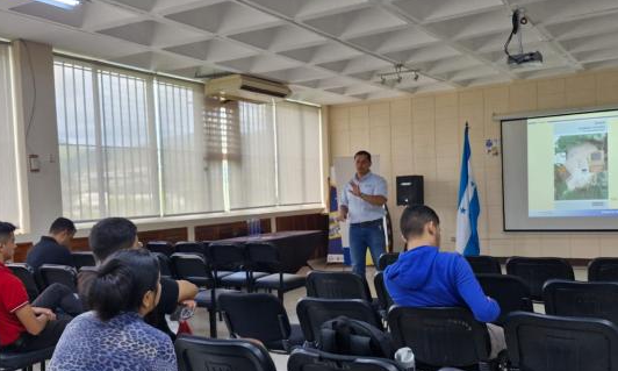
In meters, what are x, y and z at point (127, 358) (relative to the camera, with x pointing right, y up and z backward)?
(-0.49, -0.46, -1.50)

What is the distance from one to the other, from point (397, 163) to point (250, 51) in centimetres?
453

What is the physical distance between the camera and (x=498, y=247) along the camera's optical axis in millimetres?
9481

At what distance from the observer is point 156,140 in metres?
7.71

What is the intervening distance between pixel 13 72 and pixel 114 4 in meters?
1.84

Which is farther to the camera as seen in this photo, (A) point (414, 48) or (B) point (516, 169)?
(B) point (516, 169)

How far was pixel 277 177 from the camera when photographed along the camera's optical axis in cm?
992

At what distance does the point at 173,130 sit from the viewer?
7966 mm

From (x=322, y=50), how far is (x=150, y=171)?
2.75 metres

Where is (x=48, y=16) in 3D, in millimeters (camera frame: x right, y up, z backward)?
(-2371, 1528, -5219)

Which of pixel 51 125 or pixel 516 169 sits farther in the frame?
pixel 516 169

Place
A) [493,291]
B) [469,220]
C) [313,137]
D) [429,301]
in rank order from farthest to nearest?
[313,137], [469,220], [493,291], [429,301]

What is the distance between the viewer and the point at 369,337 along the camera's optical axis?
209cm

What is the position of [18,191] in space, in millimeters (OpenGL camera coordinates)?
(-3061, -62, -5953)

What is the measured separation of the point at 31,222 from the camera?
19.5 feet

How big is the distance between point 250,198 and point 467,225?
3401 millimetres

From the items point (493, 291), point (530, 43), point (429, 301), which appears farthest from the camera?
point (530, 43)

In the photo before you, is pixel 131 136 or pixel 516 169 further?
pixel 516 169

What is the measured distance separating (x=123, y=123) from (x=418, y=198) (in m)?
5.05

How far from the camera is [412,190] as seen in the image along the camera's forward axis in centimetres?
977

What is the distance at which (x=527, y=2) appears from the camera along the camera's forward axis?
539 centimetres

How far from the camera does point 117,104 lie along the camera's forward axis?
7233 mm

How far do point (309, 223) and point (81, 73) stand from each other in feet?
16.3
